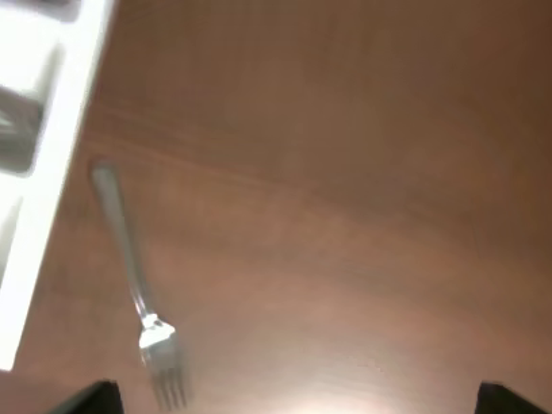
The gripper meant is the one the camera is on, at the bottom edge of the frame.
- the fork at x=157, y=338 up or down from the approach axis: down
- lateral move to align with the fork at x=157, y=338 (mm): left by 108
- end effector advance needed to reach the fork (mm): 207
